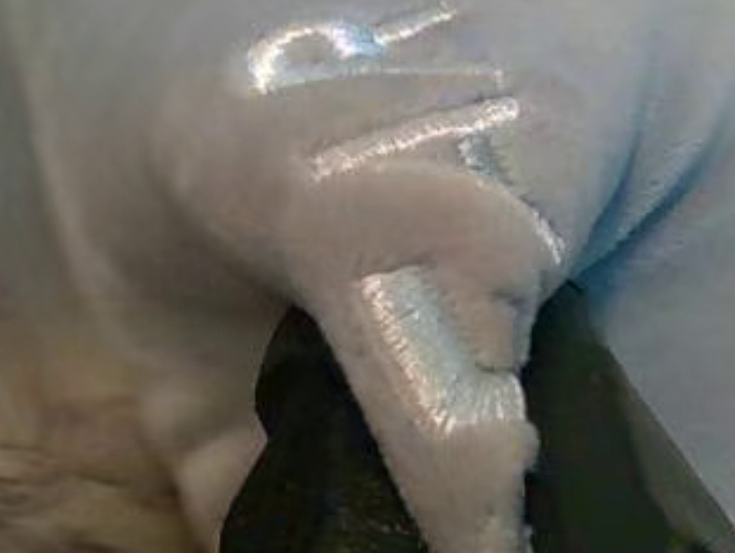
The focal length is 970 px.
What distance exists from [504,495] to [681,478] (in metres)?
0.012

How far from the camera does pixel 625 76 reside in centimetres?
10.4

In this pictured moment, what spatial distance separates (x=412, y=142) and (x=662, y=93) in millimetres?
43

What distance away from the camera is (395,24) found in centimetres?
9.6

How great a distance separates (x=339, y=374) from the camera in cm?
6.8

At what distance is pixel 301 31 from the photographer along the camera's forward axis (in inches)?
3.77

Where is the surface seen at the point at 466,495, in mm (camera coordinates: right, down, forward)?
(6, 14, 61)

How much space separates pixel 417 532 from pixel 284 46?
0.165ft

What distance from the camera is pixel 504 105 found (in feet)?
0.271

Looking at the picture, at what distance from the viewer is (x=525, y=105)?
0.085 metres

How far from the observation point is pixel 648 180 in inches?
4.07

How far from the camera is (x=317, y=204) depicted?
71mm

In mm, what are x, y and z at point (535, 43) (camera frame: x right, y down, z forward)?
(17, -23, 97)

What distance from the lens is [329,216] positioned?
70 mm

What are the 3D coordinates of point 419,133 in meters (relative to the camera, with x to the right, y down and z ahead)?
(0.004, -0.011, 0.076)
